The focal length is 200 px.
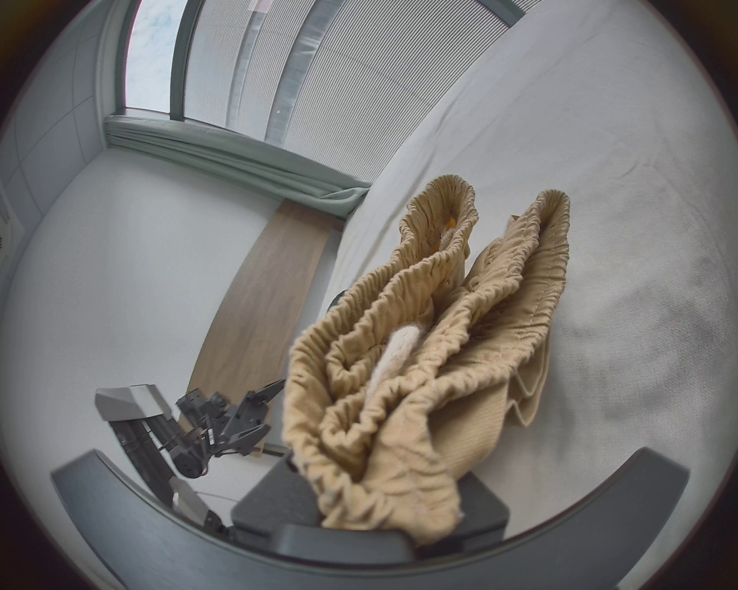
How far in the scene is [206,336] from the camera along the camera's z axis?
2.474 feet

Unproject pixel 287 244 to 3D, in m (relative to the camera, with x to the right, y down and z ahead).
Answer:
(-0.478, -0.305, 1.123)

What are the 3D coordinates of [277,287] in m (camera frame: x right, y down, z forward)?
(-0.477, -0.043, 0.996)

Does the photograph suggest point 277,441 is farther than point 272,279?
No

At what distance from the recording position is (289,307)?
3.219 feet

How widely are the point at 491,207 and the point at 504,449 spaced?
0.281m

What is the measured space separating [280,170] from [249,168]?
209mm

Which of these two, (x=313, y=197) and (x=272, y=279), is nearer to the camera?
(x=272, y=279)

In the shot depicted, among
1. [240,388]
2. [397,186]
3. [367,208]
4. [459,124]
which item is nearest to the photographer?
[459,124]

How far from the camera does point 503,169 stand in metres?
0.228

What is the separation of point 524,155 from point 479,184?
8.5 centimetres

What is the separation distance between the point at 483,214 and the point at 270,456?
1.098 metres

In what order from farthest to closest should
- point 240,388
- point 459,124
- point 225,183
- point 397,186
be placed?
point 225,183 > point 240,388 > point 397,186 > point 459,124

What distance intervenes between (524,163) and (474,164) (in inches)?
4.68

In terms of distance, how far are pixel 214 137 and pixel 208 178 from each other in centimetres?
33.2

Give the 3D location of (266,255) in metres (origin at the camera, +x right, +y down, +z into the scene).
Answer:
(-0.569, -0.229, 1.040)

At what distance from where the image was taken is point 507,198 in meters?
0.212

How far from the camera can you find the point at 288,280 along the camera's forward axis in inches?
40.91

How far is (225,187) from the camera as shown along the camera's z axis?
3.629ft

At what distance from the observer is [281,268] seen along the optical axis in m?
1.050

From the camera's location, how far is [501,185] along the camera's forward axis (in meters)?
0.226

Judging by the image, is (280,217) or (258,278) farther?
(280,217)

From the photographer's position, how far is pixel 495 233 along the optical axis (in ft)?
0.712
